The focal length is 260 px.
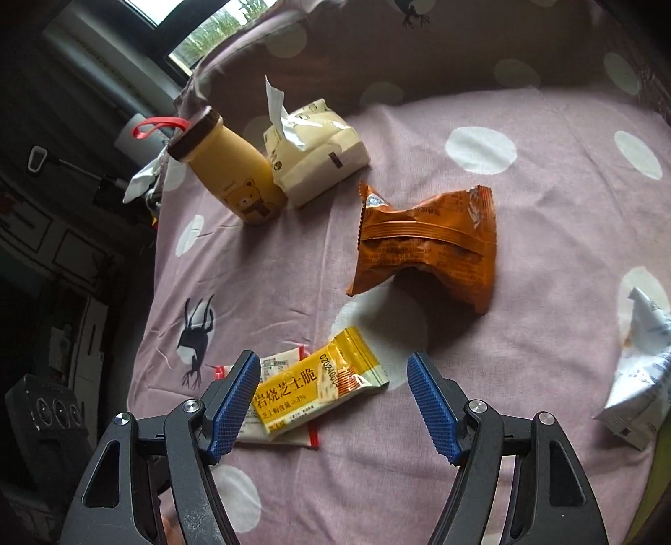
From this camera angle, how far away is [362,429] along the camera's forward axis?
14.3 cm

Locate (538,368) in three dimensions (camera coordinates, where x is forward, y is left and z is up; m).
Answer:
(0.107, -0.116, -0.046)

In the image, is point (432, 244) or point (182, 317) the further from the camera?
point (182, 317)

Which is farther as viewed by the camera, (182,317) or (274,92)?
(182,317)

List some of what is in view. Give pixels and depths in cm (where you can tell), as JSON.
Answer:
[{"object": "yellow snack pack", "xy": [319, 390], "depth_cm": 15.2}, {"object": "yellow bear bottle", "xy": [231, 172], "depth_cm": 21.8}, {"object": "orange snack bag", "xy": [428, 247], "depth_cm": 12.2}, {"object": "cream tissue pack", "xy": [319, 151], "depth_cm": 20.6}, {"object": "white crumpled bag", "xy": [642, 377]}]

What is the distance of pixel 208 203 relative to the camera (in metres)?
0.35

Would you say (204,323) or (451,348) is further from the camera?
(204,323)

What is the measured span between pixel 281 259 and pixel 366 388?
0.14 m

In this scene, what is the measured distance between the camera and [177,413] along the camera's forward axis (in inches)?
2.67

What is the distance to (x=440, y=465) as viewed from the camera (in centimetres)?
11.1

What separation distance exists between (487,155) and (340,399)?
0.728ft

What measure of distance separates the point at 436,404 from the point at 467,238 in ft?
0.30

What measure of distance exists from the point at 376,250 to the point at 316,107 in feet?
0.69

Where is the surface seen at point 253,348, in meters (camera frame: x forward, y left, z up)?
(0.208, 0.067, -0.053)

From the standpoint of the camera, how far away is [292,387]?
0.518 ft

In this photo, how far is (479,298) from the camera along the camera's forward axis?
0.13 m

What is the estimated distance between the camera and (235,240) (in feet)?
0.94

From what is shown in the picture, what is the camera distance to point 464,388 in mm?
126
